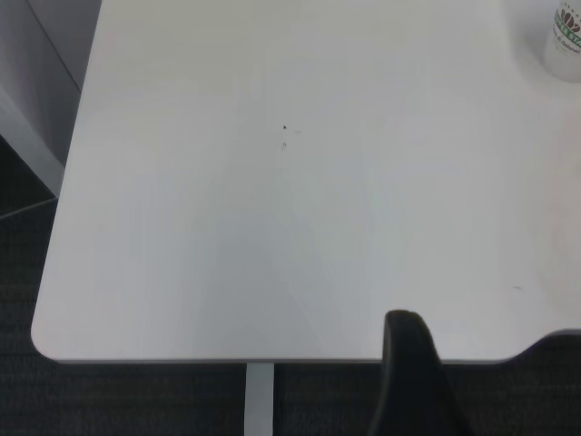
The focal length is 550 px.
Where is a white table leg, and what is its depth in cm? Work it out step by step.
Location: (259, 406)
Edge pixels: (245, 399), (273, 399)
Size in the image = 273 - 245 = 28 px
True size ≈ 6.2 cm
Distance from the camera = focal length * true size / size in the image = 550 * 6.2 / 28 = 121.8 cm
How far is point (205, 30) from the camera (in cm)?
64.6
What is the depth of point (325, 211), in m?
0.539
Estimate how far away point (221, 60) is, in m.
0.626
